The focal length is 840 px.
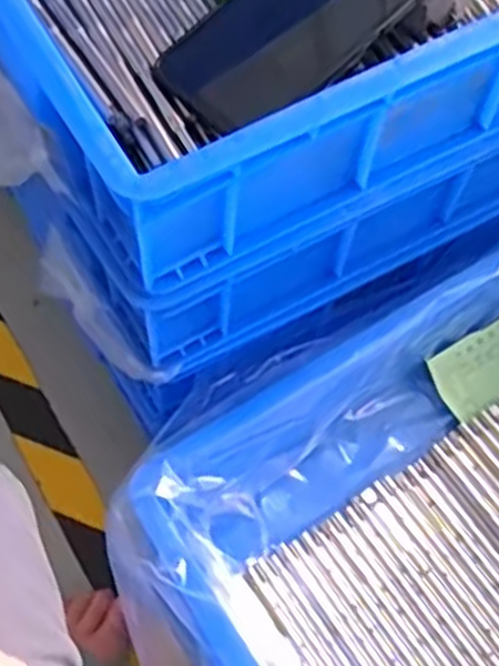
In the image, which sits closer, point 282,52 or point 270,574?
point 282,52

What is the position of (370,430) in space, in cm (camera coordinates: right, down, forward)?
(9.5, 7.8, 66.6)

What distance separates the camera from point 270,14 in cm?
46.8

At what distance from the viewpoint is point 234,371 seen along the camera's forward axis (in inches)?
24.62

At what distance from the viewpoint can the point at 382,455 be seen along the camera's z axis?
661mm

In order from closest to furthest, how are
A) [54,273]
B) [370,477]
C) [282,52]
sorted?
[282,52] < [54,273] < [370,477]

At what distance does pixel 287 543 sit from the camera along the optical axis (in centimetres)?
62.8

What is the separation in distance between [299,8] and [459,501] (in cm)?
37.8

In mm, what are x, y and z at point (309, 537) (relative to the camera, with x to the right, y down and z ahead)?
(45, 155, 632)

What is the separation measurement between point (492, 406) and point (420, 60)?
33.4cm

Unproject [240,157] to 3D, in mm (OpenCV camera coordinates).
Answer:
(-5, -83, 405)

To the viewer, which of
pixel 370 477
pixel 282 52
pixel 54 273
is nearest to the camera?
pixel 282 52

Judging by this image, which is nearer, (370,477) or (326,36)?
(326,36)

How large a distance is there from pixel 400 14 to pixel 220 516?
1.195 ft

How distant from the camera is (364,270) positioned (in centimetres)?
62.0

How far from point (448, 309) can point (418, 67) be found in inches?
8.68

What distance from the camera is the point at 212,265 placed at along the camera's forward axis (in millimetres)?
489

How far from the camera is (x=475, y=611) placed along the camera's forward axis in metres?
0.61

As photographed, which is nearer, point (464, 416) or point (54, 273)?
point (54, 273)

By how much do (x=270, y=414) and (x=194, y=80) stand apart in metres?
0.22

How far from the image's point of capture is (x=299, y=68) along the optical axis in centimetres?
48.0

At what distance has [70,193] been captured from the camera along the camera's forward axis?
503 millimetres

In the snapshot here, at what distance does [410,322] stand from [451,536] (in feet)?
0.57
